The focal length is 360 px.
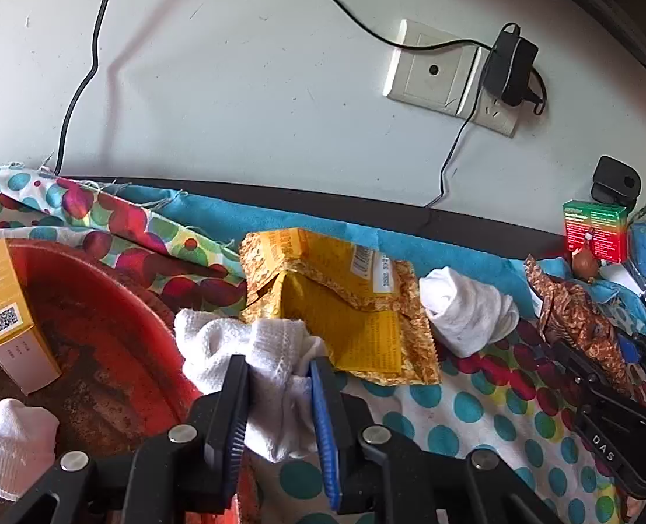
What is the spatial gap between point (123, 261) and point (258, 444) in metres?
0.191

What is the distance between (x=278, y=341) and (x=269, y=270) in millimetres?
109

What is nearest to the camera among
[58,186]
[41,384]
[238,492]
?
[238,492]

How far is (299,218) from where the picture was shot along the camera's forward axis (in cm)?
31.4

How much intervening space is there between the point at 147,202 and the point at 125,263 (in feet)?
0.208

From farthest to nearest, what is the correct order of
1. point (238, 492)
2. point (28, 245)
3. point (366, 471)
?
point (28, 245) > point (238, 492) > point (366, 471)

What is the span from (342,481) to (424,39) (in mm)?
351

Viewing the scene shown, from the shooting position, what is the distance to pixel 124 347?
0.191m

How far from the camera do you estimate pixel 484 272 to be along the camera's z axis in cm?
34.3

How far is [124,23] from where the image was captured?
231 millimetres

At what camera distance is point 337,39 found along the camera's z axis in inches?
11.17

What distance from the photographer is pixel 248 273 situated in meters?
0.238

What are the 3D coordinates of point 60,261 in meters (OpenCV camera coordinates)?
(-0.168, -0.001, 0.186)

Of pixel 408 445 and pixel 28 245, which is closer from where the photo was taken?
pixel 408 445

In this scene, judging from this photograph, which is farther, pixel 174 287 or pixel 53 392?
pixel 174 287

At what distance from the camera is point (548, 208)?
1.507 ft

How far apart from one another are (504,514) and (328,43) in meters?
0.343

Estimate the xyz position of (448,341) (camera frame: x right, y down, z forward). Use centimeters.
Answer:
(9.0, 5.5, 23.8)

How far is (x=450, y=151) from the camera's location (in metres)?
0.372

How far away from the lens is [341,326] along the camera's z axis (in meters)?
0.221

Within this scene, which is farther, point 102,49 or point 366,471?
point 102,49

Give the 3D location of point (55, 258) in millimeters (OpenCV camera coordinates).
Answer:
(-172, -3, 185)

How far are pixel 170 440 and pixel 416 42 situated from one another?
35.3cm
